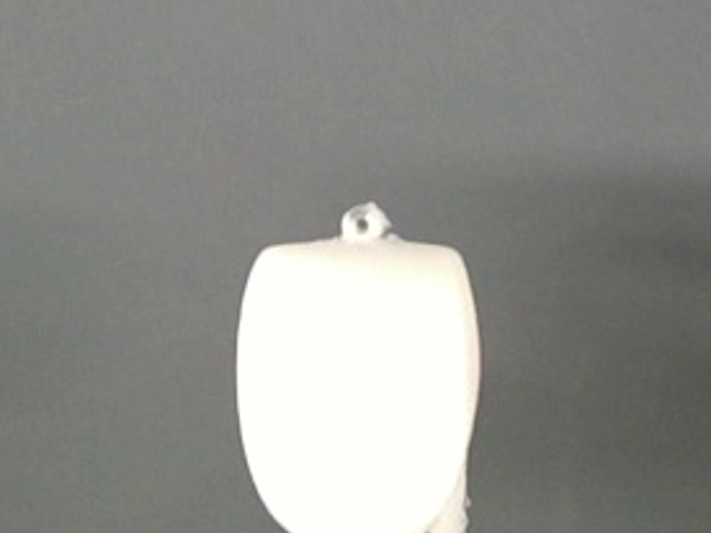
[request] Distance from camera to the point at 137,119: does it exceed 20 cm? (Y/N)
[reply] Y
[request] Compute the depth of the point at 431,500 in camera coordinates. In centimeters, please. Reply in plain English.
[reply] Along the camera's viewing axis, the point at 431,500 is 14 cm out.
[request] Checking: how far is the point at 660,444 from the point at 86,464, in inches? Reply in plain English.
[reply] From the point at 660,444 to the point at 86,464 it is 9 in.
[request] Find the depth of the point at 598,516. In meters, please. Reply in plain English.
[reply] The point at 598,516 sits 0.38 m from the camera.
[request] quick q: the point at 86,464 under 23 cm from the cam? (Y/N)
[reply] N
